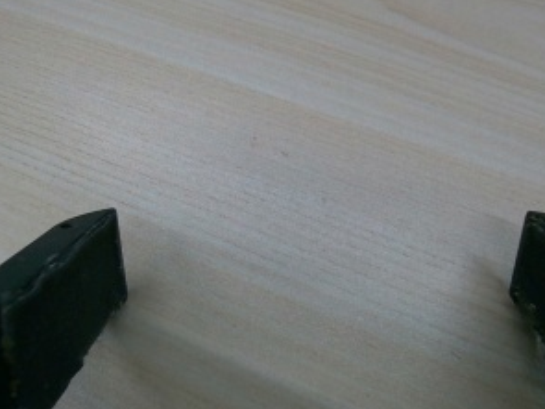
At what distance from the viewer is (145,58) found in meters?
0.138

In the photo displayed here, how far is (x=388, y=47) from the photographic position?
14.0 centimetres

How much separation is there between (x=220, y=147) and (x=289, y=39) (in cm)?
5.0

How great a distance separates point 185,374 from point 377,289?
0.052 meters

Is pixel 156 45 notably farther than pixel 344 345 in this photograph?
Yes

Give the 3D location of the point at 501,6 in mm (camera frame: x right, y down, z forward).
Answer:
(87, -75, 148)

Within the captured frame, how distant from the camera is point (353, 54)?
139 millimetres

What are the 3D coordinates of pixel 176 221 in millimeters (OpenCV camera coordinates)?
(-27, 5, 114)

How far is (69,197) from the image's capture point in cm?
11.7

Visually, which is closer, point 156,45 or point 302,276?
point 302,276

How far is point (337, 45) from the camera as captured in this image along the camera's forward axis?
14.0 cm

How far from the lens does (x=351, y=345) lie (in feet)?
0.326

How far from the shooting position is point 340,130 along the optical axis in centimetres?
12.6

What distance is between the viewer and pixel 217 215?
0.374ft

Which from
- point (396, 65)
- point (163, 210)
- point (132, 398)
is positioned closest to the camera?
point (132, 398)

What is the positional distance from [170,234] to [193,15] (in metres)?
0.085

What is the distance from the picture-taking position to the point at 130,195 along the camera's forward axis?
117 millimetres

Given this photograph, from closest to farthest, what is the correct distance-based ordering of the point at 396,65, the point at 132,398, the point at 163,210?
the point at 132,398 < the point at 163,210 < the point at 396,65

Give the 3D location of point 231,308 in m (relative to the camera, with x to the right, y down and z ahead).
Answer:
(-0.010, 0.026, 0.103)

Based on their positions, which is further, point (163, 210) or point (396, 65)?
point (396, 65)

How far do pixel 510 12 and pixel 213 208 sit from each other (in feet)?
0.437

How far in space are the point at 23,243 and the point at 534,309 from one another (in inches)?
4.98

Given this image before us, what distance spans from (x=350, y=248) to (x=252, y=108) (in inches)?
2.16
